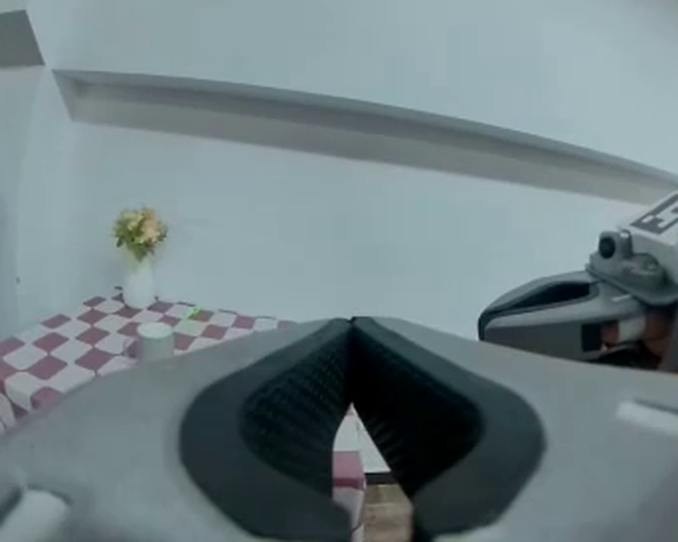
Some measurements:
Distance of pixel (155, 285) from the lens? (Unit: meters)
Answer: 1.008 meters.
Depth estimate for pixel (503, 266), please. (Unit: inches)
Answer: 42.3 inches.
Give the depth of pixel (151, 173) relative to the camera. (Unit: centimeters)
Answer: 90.7 centimeters.
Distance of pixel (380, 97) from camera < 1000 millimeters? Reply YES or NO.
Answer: YES.
